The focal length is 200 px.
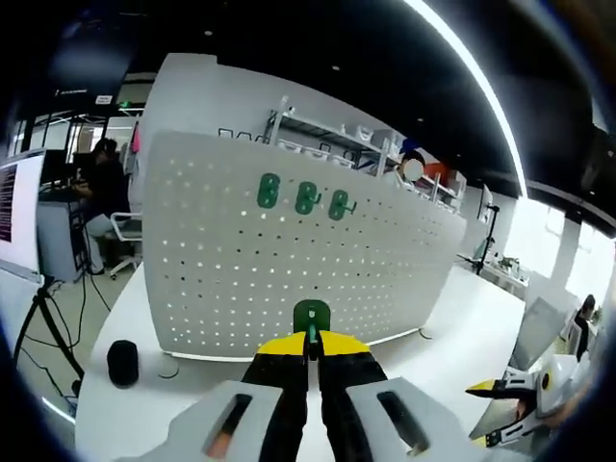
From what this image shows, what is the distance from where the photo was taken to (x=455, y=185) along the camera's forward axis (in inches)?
140.93

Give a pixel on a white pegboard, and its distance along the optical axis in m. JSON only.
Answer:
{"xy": [289, 269], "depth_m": 0.297}

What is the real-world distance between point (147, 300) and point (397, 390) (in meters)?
0.552

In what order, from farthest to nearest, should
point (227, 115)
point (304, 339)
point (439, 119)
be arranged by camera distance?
point (439, 119)
point (227, 115)
point (304, 339)

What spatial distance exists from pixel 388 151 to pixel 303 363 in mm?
2814

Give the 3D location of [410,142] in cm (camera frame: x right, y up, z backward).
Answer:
(195.1, 181.8, -329.9)

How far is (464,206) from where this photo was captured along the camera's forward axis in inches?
157.47

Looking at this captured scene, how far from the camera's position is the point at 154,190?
19.4cm

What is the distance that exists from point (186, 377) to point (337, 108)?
10.950 ft

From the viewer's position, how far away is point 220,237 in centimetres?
24.6

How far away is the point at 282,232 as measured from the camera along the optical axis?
27.5 centimetres

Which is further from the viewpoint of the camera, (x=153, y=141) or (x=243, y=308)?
(x=243, y=308)

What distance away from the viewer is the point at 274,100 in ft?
7.543

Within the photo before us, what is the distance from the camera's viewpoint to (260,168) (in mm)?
237

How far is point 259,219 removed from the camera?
0.258 m

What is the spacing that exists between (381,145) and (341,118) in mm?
817

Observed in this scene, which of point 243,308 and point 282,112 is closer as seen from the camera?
point 243,308

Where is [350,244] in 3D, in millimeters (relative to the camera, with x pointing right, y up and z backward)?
(66, -13, -323)
